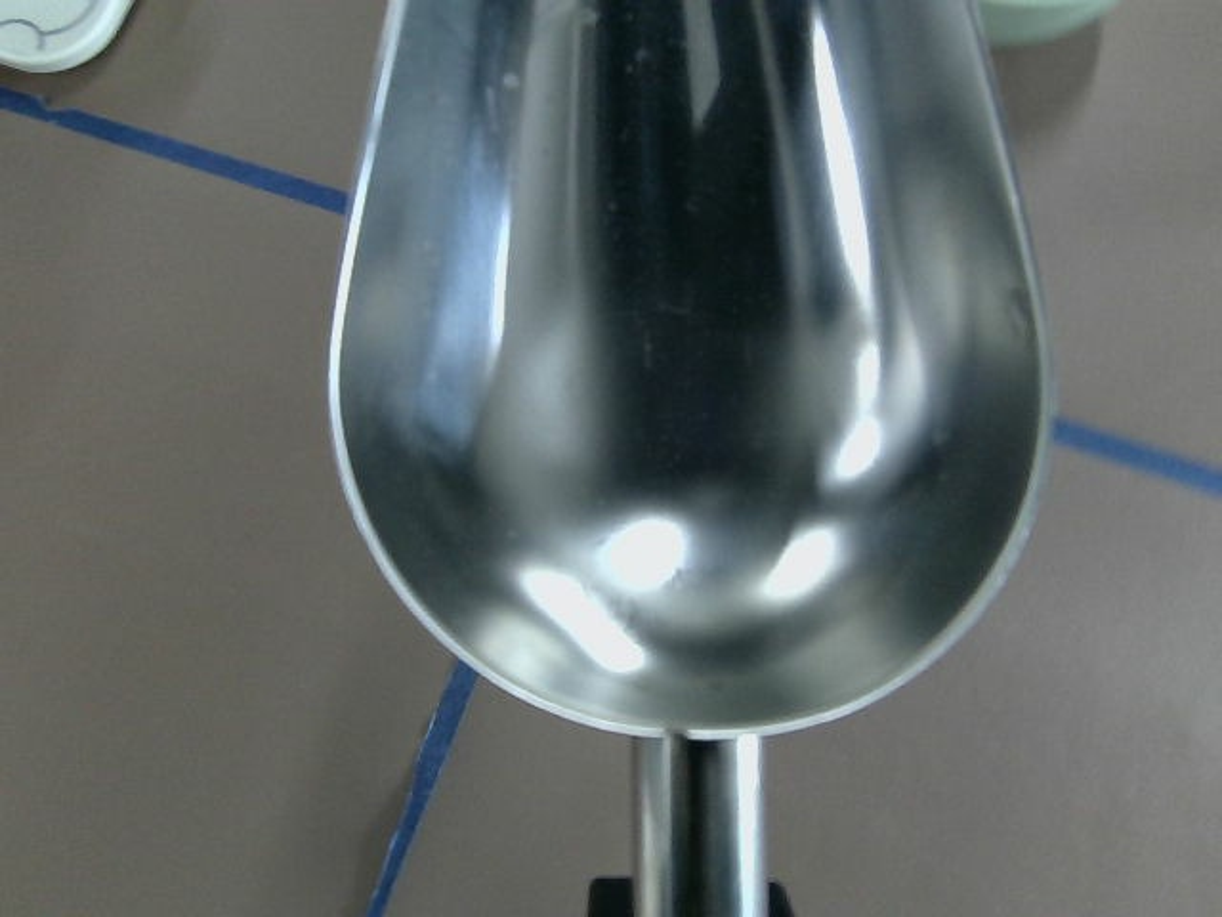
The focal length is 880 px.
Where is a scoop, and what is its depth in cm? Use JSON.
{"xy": [690, 358], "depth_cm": 14.0}
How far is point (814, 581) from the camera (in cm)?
13.2
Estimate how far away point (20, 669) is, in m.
0.333
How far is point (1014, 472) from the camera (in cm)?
13.2
